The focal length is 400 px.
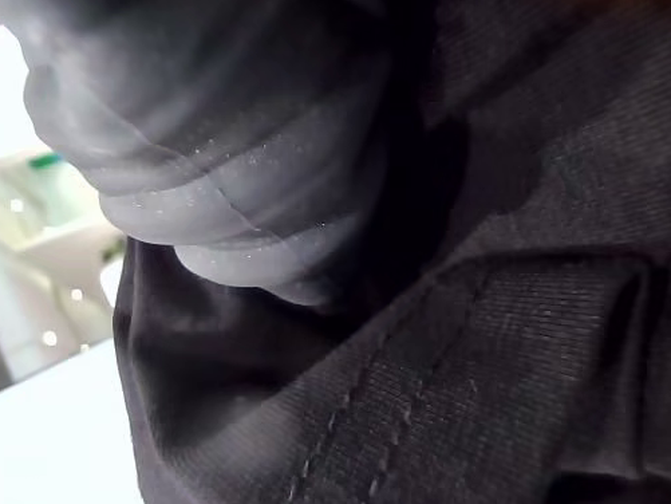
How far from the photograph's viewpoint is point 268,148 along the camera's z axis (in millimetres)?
58

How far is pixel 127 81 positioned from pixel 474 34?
49mm

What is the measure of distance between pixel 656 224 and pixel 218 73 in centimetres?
6.3

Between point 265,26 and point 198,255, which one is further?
point 198,255

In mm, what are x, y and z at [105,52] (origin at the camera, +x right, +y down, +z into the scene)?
(-26, -22, 45)

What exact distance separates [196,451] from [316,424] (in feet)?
0.07

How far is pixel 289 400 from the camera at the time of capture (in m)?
0.07

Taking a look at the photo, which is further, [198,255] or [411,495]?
[198,255]

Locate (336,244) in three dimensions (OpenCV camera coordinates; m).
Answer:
(0.000, -0.001, 0.067)

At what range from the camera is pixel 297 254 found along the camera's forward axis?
66 millimetres

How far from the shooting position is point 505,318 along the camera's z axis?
0.199ft

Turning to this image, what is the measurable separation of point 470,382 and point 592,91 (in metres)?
0.05

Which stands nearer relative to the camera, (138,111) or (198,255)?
(138,111)

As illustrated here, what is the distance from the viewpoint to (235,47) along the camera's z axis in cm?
5.1

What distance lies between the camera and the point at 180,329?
84 millimetres

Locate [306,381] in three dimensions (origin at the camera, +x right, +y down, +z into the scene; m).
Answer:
(-0.005, 0.021, 0.066)

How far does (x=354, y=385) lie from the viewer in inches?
2.45

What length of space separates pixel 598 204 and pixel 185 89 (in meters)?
0.06

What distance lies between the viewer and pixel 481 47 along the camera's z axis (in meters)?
0.06

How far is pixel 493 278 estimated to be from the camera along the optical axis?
65 millimetres

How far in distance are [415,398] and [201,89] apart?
0.05m
